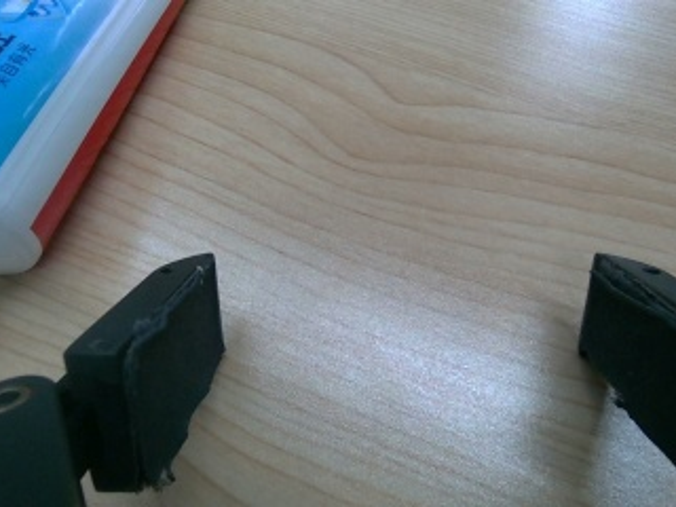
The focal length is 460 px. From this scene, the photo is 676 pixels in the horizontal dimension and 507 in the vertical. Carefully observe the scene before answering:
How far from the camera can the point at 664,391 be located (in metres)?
0.064

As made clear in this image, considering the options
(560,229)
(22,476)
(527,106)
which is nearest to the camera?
(22,476)

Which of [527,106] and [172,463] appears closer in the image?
[172,463]

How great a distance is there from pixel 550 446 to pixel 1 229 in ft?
0.395

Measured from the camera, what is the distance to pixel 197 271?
80 mm

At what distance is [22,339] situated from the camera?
0.109m

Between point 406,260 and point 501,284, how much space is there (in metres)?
0.024

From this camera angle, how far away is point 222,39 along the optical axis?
15.6cm

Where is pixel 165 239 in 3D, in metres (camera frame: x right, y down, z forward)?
(-0.044, -0.004, 0.120)

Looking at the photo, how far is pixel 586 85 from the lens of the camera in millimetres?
138

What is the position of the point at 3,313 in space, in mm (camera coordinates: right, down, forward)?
(-79, 14, 112)

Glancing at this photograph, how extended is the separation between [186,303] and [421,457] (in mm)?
56

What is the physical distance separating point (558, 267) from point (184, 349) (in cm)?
8.7

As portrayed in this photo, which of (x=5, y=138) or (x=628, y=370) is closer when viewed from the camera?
(x=628, y=370)

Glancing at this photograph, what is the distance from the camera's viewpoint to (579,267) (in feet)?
0.361

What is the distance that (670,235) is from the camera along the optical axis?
4.43 inches

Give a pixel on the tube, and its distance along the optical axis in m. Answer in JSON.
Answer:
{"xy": [13, 117], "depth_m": 0.100}

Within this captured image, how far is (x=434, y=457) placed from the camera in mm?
92
